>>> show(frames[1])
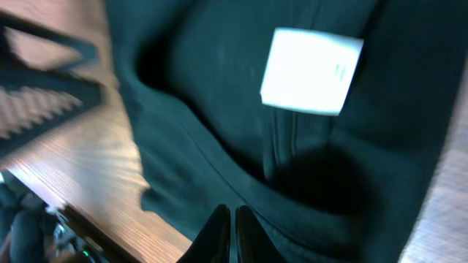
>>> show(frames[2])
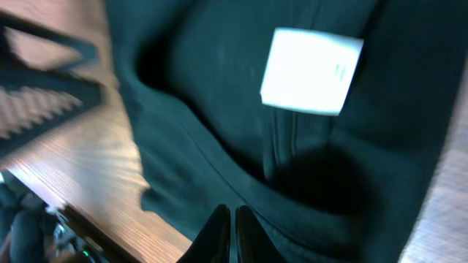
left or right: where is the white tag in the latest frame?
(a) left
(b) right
b
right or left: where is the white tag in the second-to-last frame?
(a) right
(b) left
a
